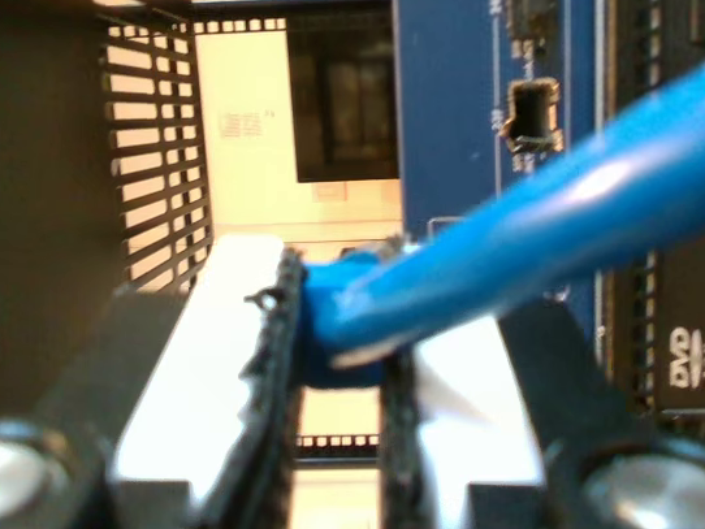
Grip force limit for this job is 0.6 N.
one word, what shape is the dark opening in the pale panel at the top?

Rectangular

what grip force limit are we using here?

0.6 N

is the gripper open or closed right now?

It's closed on a blue object.

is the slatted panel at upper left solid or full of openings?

Full of openings

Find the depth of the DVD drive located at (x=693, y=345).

Roughly 17.2 cm

